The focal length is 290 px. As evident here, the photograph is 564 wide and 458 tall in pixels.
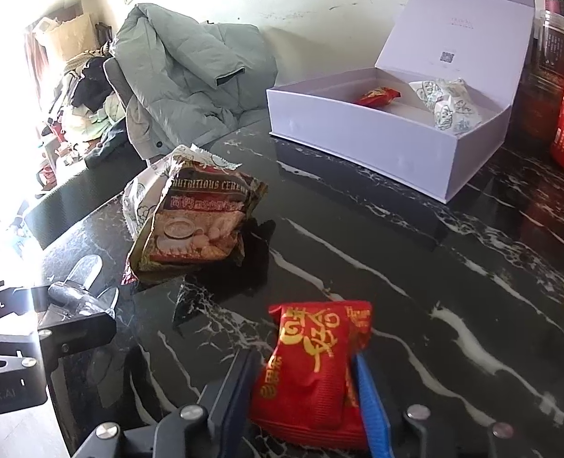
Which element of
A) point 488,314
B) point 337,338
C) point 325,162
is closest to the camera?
point 337,338

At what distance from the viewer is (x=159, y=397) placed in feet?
0.41

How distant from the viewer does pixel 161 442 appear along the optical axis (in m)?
0.06

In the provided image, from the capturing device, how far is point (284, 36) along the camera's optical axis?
31.44 inches

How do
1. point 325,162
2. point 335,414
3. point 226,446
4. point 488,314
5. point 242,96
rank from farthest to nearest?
point 242,96, point 325,162, point 488,314, point 335,414, point 226,446

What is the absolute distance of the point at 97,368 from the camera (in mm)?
142

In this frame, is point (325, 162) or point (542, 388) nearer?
point (542, 388)

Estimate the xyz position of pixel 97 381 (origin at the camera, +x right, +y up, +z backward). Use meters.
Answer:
(-0.116, -0.086, -0.135)

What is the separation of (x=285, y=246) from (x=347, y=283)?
0.05 m

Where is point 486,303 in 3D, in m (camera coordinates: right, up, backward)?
(0.121, -0.040, -0.138)

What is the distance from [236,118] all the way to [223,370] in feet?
2.92

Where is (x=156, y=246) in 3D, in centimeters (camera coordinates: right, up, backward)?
(-7.4, -0.8, -16.3)

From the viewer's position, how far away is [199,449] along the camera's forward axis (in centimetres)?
5.8

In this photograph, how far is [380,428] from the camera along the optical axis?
2.52 inches

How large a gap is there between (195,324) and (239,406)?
0.09 meters

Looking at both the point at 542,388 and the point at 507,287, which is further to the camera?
the point at 507,287

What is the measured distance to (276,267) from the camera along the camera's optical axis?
0.601ft

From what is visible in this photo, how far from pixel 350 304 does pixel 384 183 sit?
0.15 meters

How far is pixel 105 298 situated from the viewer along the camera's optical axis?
0.17 m

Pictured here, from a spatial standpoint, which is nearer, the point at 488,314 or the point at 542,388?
the point at 542,388

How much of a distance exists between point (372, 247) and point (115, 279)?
190 mm

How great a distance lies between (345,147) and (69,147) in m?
2.25

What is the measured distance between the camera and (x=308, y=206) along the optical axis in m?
0.23
